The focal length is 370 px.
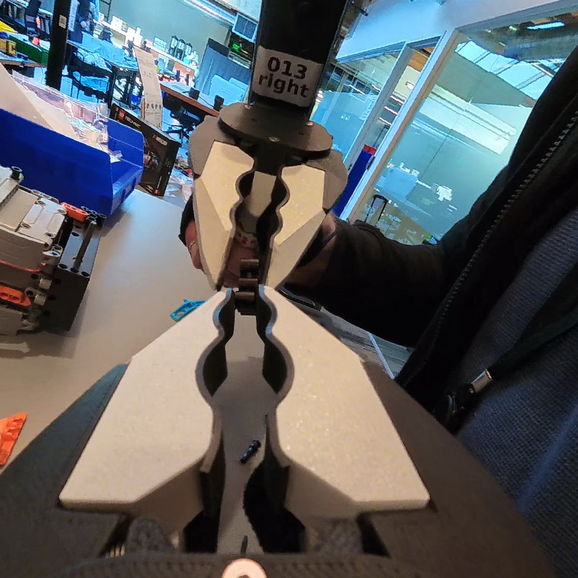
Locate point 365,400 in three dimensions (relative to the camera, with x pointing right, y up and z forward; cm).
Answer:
(1.7, -2.6, 8.3)

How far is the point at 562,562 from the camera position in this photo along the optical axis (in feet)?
0.61

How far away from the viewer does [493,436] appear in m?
0.25

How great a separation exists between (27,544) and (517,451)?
26.2 centimetres

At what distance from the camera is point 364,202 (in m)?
4.59

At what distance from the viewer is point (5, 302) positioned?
0.878 feet

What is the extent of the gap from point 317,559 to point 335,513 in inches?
0.52

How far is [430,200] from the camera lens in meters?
4.23

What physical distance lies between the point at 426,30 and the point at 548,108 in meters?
4.99

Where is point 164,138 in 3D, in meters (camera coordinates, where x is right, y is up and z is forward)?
(-0.573, 0.662, 1.689)

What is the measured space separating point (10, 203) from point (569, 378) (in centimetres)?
39.6

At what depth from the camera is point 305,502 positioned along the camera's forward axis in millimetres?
65

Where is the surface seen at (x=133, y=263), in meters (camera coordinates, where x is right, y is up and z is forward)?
(-0.200, 0.029, 0.454)

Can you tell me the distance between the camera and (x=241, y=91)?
523.7 centimetres

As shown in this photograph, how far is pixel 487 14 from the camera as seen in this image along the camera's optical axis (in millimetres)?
3516

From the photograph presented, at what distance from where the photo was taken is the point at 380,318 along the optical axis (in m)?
0.38
